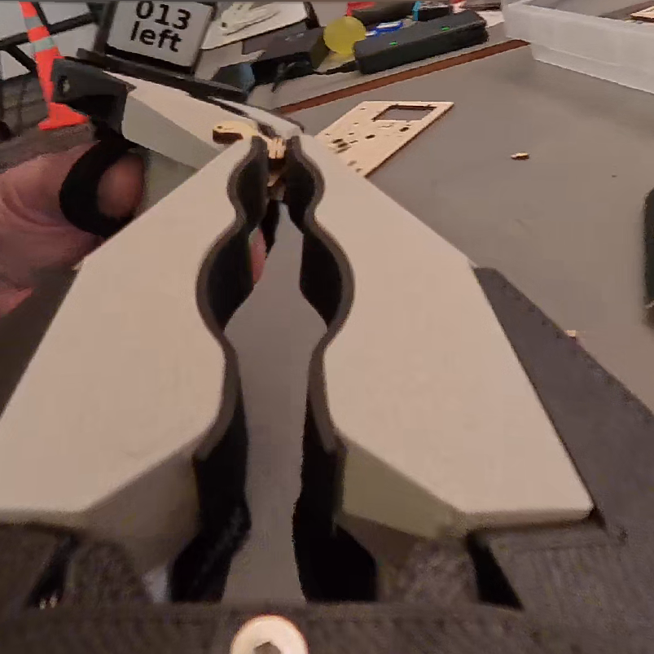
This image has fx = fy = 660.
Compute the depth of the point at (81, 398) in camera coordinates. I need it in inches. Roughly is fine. 3 in
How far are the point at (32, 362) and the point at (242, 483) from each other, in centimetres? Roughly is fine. 19 cm
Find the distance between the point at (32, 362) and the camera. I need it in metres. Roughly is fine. 0.08 m
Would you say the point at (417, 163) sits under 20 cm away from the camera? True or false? false
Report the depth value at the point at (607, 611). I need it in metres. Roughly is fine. 0.06 m
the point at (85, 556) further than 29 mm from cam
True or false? true
